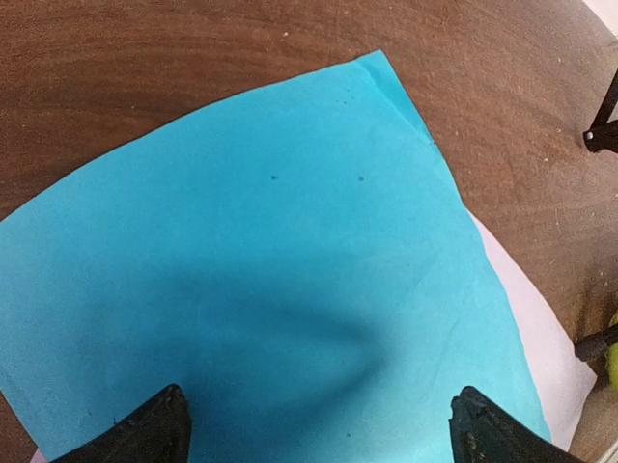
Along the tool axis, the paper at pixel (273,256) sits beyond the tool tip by 35 mm.
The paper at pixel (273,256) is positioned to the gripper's left.
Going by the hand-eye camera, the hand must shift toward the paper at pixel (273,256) up.
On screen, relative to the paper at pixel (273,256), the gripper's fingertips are lower.
